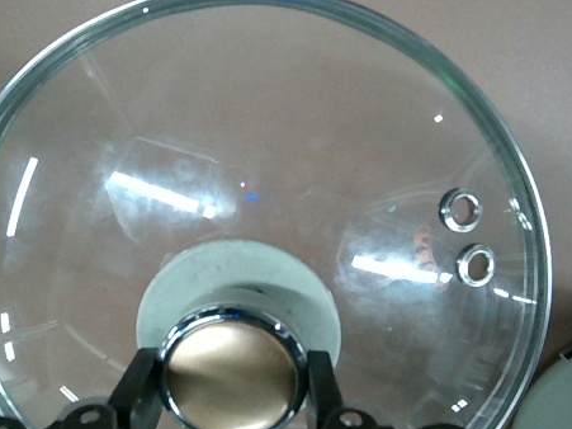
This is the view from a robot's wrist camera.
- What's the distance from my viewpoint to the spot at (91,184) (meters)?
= 0.209
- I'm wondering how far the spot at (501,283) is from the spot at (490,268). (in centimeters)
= 0.7
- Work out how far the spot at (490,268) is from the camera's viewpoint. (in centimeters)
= 20.6
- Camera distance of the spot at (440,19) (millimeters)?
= 376
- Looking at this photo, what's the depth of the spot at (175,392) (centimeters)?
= 14.4
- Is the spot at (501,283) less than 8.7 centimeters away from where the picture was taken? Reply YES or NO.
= NO
